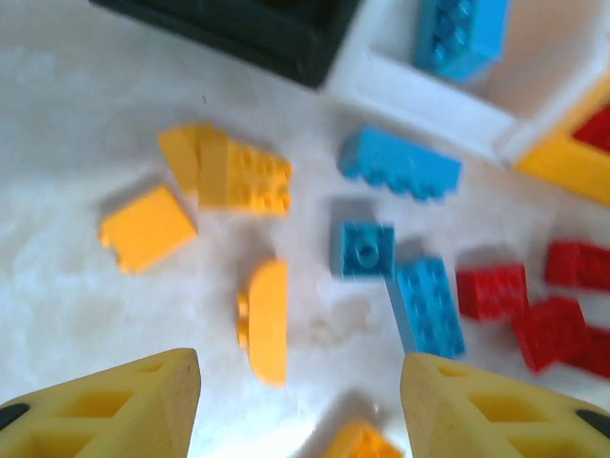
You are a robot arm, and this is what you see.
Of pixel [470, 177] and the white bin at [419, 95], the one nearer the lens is the white bin at [419, 95].
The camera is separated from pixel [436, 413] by 7.2 centimetres.
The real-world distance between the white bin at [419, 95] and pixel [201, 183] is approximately 12.0 centimetres.
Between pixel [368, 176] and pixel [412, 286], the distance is 6.8 centimetres.
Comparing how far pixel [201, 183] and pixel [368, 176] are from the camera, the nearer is pixel [201, 183].
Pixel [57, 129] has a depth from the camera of 19.5 centimetres.
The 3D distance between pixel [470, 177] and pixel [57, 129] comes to 24.7 centimetres.
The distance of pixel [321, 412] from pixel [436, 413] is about 17.1 centimetres.
